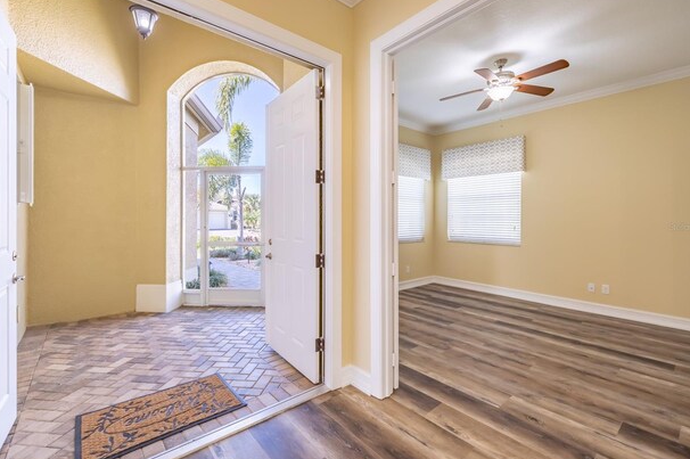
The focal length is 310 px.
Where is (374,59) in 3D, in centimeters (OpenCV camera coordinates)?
(21, -121, 223)

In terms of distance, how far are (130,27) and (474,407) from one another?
18.4 ft

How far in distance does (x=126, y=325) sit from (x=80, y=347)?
64cm

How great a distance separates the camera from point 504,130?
207 inches

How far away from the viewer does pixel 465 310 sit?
4.46m

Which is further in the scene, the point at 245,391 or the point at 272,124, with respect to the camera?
the point at 272,124

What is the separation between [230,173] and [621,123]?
17.6ft

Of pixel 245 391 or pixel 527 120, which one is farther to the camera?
pixel 527 120

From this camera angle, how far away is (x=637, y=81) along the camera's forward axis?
157 inches

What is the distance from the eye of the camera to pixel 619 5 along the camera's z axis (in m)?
2.62

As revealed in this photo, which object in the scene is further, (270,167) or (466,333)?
(466,333)

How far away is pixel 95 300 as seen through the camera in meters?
4.00

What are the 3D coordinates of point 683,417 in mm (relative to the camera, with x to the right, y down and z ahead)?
(2209, 1225, 2057)

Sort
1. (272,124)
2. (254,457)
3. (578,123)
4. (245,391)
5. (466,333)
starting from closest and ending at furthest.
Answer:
(254,457) < (245,391) < (272,124) < (466,333) < (578,123)

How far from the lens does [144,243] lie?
165 inches

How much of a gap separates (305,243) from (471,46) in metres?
2.74

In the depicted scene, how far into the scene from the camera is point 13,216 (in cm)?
187

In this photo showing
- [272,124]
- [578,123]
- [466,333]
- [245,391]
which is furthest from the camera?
[578,123]

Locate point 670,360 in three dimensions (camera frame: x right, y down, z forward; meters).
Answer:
(3.00, 1.21, 2.90)

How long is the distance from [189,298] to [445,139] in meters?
5.27

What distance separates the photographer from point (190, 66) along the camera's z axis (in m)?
4.13

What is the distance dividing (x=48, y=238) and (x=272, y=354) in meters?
3.15

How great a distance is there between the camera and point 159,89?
4.16 metres
